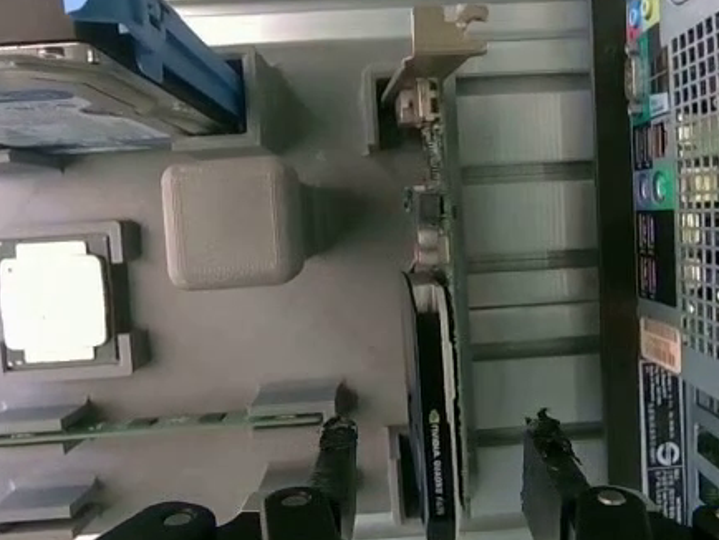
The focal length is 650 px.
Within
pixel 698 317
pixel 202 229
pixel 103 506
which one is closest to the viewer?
pixel 202 229

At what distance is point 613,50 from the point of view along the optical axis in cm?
26.0

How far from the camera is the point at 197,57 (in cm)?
20.0

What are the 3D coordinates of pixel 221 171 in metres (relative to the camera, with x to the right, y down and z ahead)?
(-0.030, -0.022, 0.146)

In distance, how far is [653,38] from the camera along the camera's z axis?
23.5 cm

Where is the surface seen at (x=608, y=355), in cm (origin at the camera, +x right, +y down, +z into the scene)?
(10.7, 3.7, 27.4)

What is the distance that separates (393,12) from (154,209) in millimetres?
134

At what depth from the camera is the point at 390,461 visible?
261mm

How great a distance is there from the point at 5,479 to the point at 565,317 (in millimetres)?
257

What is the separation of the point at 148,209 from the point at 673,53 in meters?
0.219

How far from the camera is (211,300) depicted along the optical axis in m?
0.291

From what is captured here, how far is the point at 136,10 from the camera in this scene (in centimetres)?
14.1

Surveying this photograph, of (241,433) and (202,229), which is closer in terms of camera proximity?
(202,229)

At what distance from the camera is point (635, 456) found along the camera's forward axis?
277mm

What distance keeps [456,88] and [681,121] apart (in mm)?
100

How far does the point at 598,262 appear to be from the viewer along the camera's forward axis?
0.271m

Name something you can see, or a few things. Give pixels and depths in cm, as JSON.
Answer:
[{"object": "gpu", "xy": [434, 405], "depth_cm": 21.3}, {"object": "CPU", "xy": [52, 300], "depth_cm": 27.7}, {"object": "hard drive", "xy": [33, 108], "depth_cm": 18.8}, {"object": "grey tray", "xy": [201, 338], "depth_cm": 29.3}, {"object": "RAM stick", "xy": [135, 424], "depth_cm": 28.1}, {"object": "slatted table", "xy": [532, 206], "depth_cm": 28.6}]

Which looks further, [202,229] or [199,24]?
[199,24]
